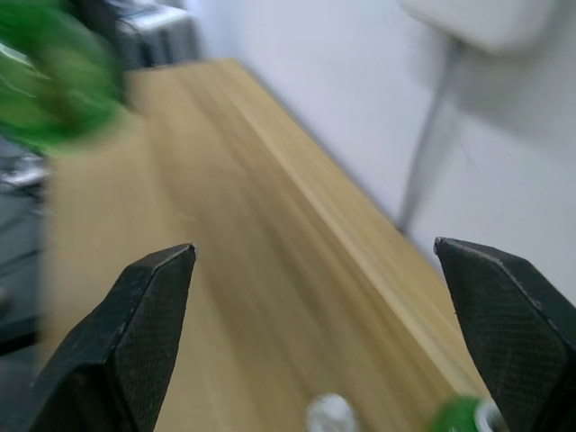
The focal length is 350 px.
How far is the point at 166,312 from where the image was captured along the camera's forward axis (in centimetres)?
7.9

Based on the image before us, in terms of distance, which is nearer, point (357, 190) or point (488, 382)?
point (488, 382)

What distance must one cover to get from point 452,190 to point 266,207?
0.15 meters

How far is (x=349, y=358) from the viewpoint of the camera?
0.21 m

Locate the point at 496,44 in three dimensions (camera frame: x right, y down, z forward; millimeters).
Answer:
(108, -90, 181)

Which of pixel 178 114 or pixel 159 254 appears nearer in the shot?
pixel 159 254

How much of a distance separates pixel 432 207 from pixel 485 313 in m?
0.23

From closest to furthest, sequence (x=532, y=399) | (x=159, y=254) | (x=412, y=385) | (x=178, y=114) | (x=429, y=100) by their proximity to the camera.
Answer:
1. (x=532, y=399)
2. (x=159, y=254)
3. (x=412, y=385)
4. (x=429, y=100)
5. (x=178, y=114)

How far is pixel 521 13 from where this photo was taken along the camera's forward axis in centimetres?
16.3

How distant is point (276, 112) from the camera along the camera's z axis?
0.43 metres

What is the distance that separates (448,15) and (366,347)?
0.20 metres

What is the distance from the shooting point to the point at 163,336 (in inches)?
2.98

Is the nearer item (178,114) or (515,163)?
(515,163)

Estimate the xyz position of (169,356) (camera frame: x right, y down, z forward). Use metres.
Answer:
(-0.027, 0.031, 0.079)

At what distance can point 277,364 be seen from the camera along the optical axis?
0.21 meters

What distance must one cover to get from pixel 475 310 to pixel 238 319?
17.1cm

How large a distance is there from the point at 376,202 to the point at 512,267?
10.36 inches

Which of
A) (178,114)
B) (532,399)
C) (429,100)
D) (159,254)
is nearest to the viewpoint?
(532,399)

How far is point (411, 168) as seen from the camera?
0.31 meters

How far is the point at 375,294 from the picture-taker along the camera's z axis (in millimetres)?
246

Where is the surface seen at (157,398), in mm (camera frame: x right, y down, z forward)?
(-27, 37, 73)

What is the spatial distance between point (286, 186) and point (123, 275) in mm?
259

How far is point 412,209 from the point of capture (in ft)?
1.05
